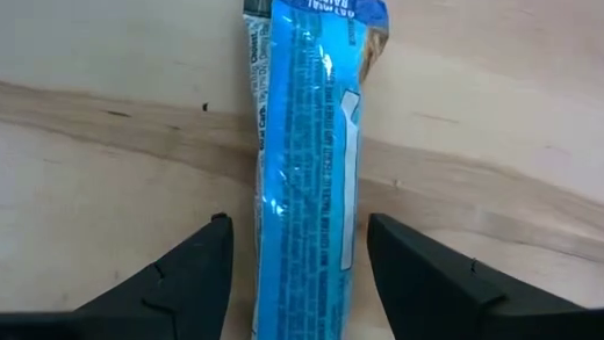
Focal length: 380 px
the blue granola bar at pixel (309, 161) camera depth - 94 millimeters
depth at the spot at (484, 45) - 127 millimeters
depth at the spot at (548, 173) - 131 millimeters
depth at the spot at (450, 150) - 124 millimeters
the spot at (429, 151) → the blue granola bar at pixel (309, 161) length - 48 millimeters
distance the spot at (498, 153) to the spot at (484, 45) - 35 millimeters
